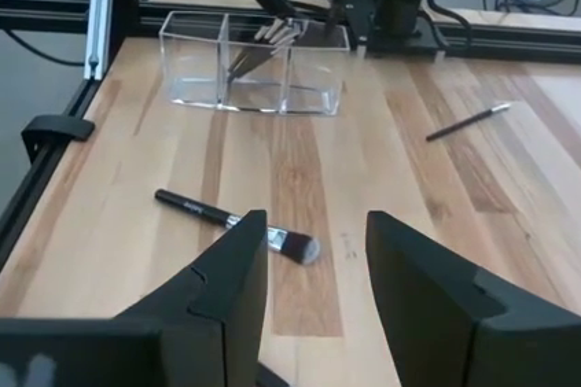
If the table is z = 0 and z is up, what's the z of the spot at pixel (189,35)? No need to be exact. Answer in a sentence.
It's 7 centimeters up.
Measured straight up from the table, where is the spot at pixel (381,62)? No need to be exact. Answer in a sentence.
It's 0 centimeters up.
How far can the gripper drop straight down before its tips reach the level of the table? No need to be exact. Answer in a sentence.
I'd estimate 19 centimeters.
